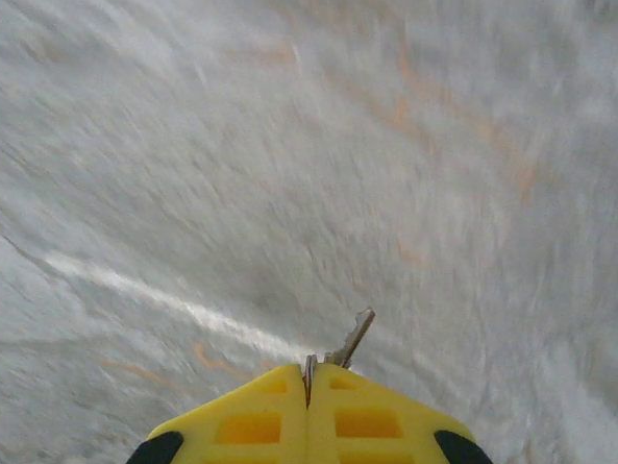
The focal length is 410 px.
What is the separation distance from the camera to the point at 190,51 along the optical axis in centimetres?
14.5

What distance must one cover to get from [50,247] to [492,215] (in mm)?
167

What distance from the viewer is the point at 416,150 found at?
146 millimetres

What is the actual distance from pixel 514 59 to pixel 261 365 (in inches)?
5.67

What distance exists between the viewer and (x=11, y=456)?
16.7 cm

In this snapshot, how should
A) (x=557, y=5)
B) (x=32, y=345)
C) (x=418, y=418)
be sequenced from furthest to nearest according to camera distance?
1. (x=32, y=345)
2. (x=557, y=5)
3. (x=418, y=418)

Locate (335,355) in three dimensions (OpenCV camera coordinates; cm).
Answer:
(1.0, 4.7, 15.5)

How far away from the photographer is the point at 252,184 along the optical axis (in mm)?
149

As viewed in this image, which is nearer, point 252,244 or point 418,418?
point 418,418

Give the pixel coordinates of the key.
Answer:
(349,340)

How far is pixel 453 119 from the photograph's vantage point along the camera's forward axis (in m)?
0.144

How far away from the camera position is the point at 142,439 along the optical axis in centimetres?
16.4

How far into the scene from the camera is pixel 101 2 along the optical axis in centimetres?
14.4

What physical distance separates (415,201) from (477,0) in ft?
0.235

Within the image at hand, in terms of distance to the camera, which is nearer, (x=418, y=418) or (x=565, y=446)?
(x=418, y=418)

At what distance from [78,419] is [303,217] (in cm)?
12.4

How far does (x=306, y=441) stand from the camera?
6.1cm

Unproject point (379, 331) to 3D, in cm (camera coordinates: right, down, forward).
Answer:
(2.7, 3.7, 15.4)
